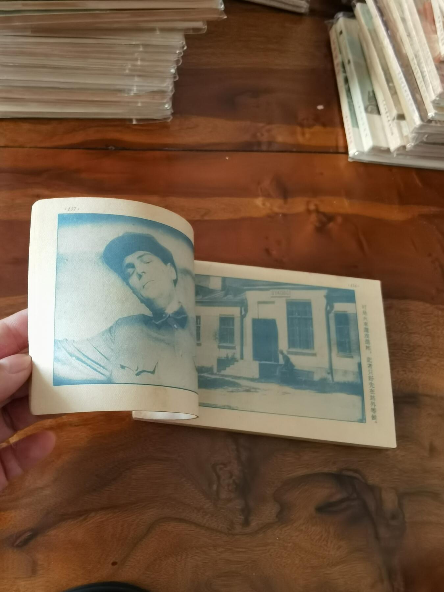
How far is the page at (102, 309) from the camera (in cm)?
21.2
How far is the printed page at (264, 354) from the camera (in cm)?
24.9
